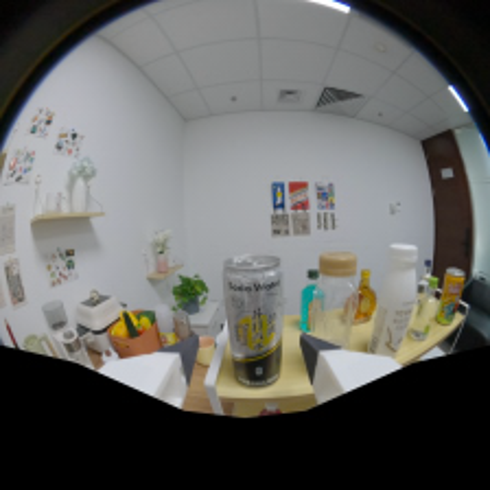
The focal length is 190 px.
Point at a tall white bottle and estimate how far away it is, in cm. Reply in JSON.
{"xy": [399, 298], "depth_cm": 15.0}
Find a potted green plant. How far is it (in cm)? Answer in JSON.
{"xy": [189, 294], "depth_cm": 132.5}
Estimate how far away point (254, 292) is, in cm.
14.9
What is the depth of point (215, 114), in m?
1.833
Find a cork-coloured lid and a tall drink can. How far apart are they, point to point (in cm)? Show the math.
Cork-coloured lid: pixel (337, 263), depth ≈ 15.5 cm
Tall drink can: pixel (252, 320), depth ≈ 15.3 cm
Gap in the image plane ≈ 8.9 cm
Depth gap = 15.5 - 15.3 = 0.2 cm
Distance = √(gap in the image plane² + depth gap²) = √(8.9² + 0.2²) = 8.9 cm
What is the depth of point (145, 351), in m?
0.544
